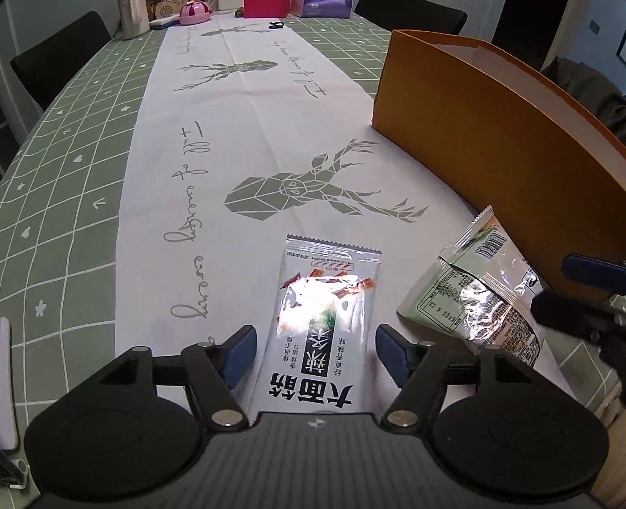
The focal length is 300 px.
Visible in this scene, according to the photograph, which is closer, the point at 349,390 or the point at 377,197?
the point at 349,390

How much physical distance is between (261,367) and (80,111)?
1.534ft

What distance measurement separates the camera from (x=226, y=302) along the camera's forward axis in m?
0.182

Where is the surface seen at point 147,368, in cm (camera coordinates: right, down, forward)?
(-5.1, 3.5, 7.7)

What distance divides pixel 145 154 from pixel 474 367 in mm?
316

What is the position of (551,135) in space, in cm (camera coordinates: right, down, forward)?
(17.4, -8.9, 15.4)

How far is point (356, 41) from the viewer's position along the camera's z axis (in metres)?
0.514

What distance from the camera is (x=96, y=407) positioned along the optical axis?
0.170 ft

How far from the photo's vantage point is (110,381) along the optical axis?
0.226ft

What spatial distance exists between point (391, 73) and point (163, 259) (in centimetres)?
26.0

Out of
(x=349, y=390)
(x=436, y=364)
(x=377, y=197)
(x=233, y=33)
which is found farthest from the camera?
(x=233, y=33)

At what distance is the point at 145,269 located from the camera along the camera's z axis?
0.617 feet

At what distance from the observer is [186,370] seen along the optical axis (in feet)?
0.271

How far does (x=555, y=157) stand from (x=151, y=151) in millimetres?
360

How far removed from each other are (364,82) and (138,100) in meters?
0.324

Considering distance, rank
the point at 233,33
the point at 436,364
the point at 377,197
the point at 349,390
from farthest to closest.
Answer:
the point at 233,33
the point at 377,197
the point at 349,390
the point at 436,364

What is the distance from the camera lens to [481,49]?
30.3 centimetres

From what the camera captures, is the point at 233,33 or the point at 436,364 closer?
the point at 436,364

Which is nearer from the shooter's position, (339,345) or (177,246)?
(339,345)

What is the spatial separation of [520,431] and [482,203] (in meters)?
0.240

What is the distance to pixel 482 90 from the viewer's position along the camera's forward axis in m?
0.182

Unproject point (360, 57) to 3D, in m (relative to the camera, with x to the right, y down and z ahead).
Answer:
(0.084, -0.352, 0.447)

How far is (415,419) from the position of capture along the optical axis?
57 millimetres
